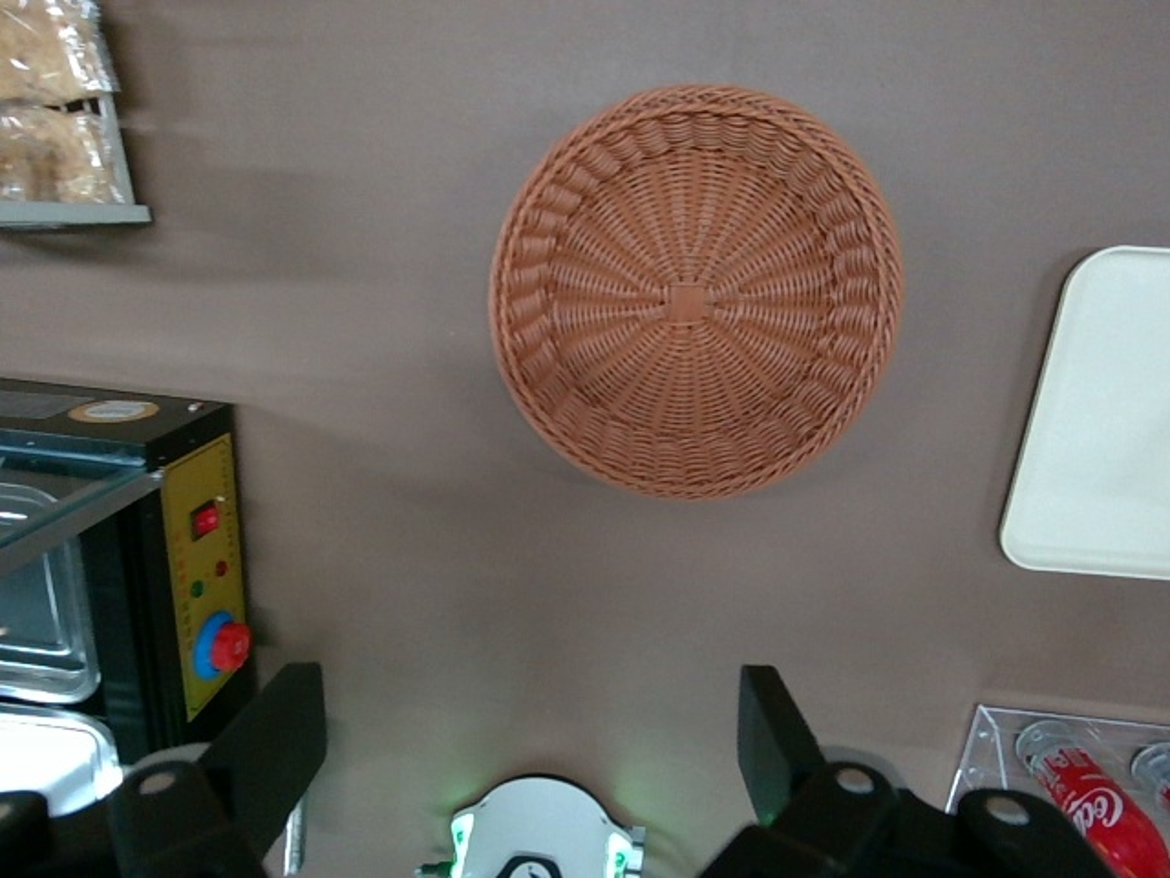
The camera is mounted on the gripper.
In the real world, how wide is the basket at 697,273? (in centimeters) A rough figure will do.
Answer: approximately 28 cm
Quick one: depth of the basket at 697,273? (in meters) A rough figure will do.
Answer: approximately 0.53 m
